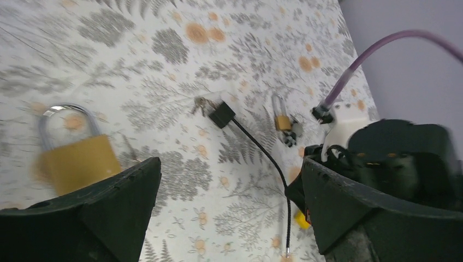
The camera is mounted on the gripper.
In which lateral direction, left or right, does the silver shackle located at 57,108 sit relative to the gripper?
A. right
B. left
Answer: B
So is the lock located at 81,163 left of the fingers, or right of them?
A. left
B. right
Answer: A
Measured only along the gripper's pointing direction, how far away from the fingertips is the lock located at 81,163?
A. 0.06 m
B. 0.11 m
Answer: A
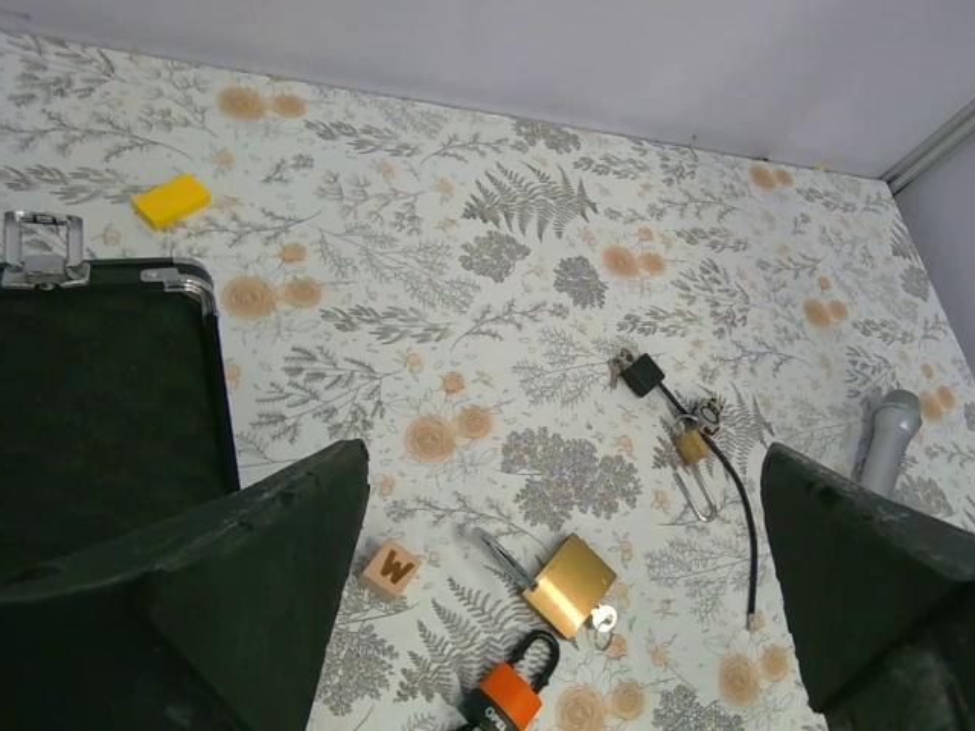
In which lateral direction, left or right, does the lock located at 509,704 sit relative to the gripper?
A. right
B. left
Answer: B
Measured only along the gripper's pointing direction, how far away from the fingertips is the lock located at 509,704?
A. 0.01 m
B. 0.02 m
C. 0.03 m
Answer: C
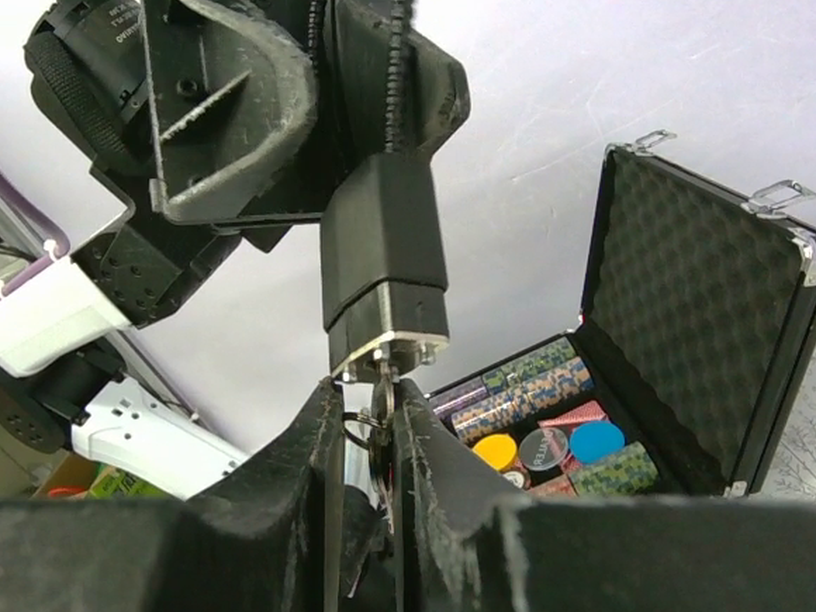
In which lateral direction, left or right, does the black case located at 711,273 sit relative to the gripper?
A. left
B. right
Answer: B
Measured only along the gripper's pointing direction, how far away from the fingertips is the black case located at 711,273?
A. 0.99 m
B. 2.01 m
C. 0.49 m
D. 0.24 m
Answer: D
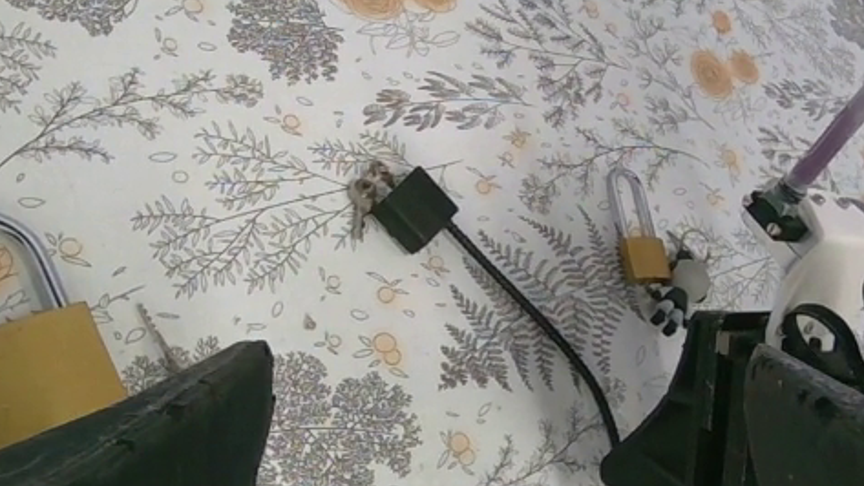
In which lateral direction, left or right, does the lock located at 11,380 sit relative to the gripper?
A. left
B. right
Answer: A
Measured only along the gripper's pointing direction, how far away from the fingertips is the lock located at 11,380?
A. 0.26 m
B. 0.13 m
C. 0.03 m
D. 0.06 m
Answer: D
